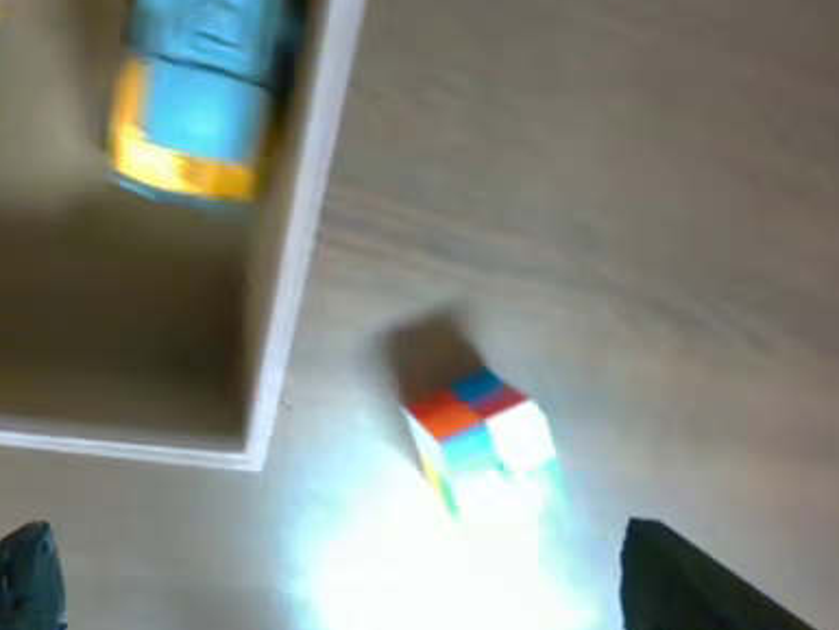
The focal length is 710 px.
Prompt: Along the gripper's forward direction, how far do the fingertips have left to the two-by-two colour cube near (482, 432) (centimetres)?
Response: The two-by-two colour cube near (482, 432): 19.4 centimetres.

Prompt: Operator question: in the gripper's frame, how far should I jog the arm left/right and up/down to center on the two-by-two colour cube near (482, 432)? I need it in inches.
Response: Move 2.8 inches right and 4.5 inches down.

